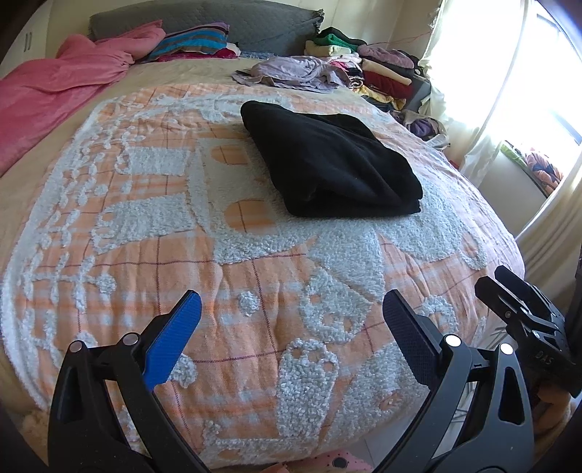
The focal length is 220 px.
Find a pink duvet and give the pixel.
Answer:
(54, 95)

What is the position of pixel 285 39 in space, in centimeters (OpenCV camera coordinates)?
(-4.2, -169.1, 142.9)

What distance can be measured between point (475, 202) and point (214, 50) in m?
1.738

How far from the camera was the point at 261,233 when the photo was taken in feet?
0.653

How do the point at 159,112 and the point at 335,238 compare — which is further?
the point at 159,112

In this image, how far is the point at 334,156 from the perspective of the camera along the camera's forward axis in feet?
0.730

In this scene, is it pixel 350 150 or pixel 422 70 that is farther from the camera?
pixel 422 70

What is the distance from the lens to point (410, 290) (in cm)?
20.2

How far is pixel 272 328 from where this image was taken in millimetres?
152

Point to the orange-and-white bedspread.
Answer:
(254,276)

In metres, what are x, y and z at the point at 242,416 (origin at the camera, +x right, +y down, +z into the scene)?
(-0.032, 0.123, 0.110)

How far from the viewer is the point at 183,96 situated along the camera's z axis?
43.6cm

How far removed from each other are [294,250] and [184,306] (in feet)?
0.387

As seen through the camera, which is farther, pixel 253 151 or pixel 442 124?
pixel 442 124

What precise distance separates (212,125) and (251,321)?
33.1 centimetres

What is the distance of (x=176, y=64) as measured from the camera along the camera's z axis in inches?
34.91

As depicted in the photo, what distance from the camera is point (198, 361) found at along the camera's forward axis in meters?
0.123

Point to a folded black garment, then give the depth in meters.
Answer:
(333,167), 0.211 meters

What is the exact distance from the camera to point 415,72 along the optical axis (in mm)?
1430

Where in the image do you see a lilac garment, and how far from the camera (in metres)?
(291,71), 0.711 metres

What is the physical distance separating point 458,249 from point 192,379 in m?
0.358
